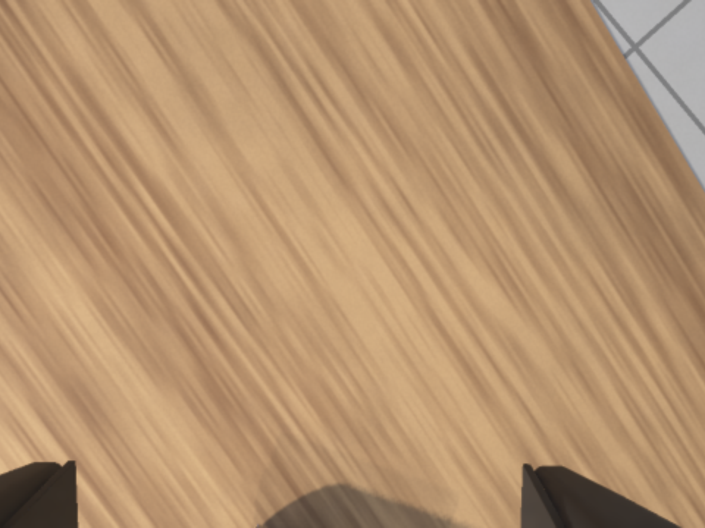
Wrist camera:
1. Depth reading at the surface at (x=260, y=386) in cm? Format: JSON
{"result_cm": 20.9}
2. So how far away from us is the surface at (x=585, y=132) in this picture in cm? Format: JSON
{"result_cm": 20.4}
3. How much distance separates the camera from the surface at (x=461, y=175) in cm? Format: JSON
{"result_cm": 20.4}
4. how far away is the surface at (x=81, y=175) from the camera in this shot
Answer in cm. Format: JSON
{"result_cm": 20.3}
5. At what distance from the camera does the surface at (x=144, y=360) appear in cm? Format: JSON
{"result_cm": 20.8}
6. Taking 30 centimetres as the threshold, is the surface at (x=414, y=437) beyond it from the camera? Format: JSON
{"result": false}
